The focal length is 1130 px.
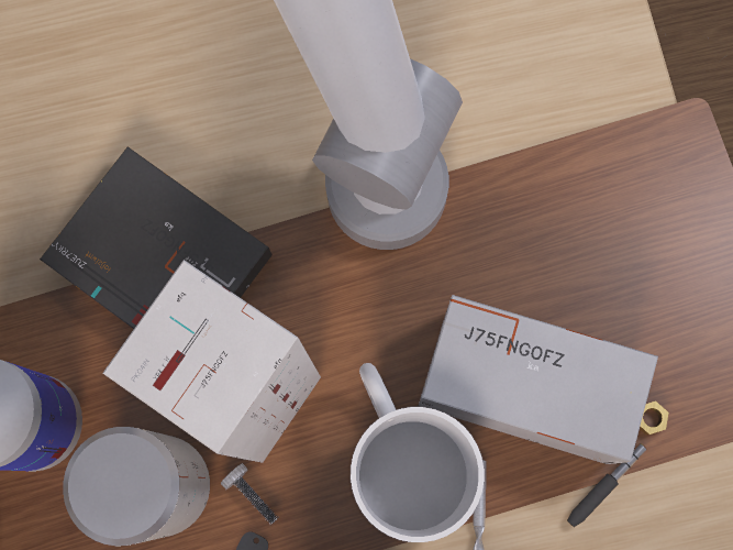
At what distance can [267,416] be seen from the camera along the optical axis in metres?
0.633

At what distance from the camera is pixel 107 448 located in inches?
24.99

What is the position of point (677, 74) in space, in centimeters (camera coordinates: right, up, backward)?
(49.0, 31.6, -179.2)

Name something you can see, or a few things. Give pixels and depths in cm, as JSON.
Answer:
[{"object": "box", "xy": [539, 382], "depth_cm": 68.5}, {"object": "can", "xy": [134, 486], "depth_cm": 63.1}]

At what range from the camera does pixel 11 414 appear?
2.099 ft

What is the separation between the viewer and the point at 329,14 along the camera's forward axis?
465 mm

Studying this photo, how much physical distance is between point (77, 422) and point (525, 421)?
0.295 m

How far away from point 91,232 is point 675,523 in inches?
16.93

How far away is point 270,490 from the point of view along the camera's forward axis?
74.9 cm

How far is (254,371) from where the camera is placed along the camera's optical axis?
554 mm

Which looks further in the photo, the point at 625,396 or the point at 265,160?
the point at 265,160

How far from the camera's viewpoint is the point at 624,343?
764mm

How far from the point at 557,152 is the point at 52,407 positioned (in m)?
0.378

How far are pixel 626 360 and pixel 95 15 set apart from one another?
44.5 cm

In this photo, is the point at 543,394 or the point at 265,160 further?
the point at 265,160

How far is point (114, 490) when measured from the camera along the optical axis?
2.068ft

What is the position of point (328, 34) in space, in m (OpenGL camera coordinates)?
(-0.016, 0.102, -0.482)
